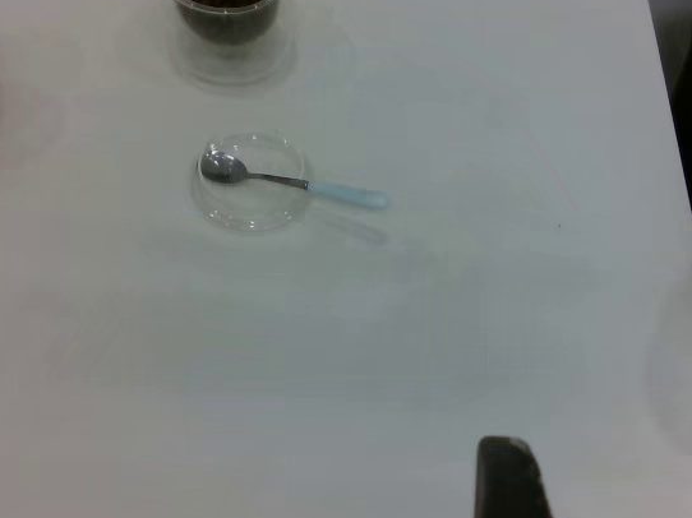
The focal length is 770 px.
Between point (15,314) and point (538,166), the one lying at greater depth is point (538,166).
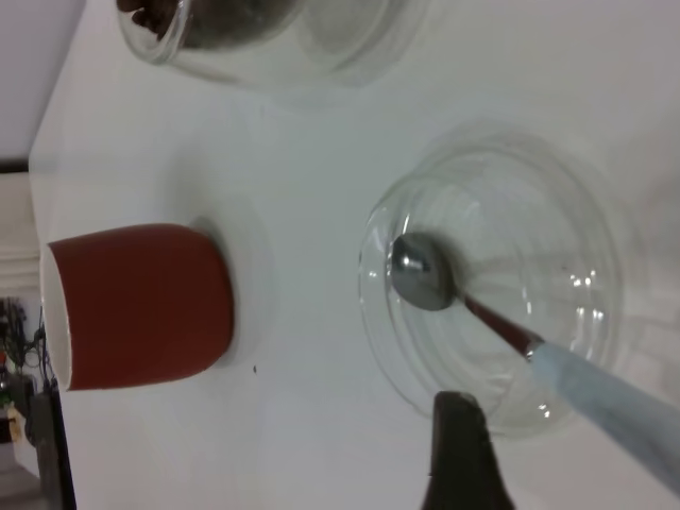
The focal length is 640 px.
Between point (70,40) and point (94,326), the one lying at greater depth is point (70,40).
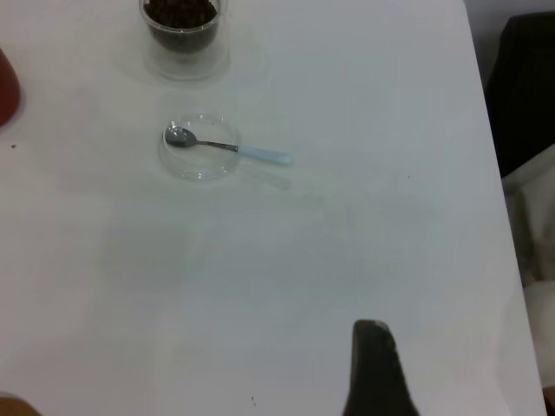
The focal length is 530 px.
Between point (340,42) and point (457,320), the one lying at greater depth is point (340,42).
